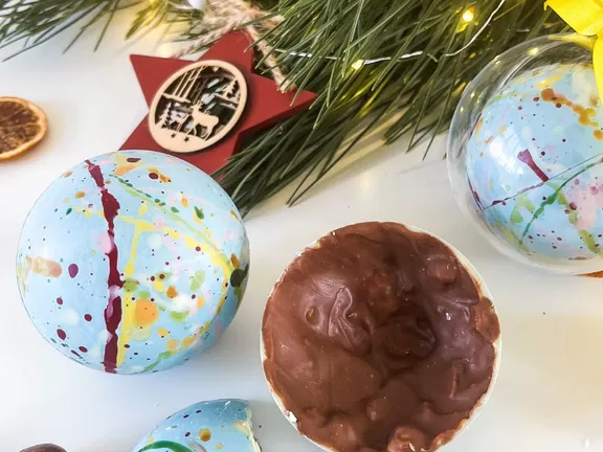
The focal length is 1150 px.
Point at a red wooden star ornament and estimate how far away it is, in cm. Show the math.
Position in the image: (208, 104)
Edges: (125, 141), (315, 93)
Size in pixels = √((315 − 125)² + (141 − 93)²) = 196 px
True size ≈ 6.8 cm
Depth = focal length × true size ÷ size in pixels = 1150 × 6.8 ÷ 196 = 39.9 cm
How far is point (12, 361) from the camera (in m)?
0.370
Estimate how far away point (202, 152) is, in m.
0.388
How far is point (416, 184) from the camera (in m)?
0.399
